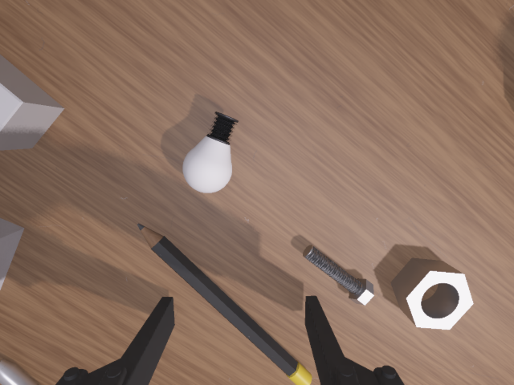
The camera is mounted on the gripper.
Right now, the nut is 0.112 meters from the gripper tips.
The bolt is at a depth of 0.159 meters.
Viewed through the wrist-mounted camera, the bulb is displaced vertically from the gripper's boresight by 0.084 meters up.
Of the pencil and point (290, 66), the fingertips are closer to the pencil.
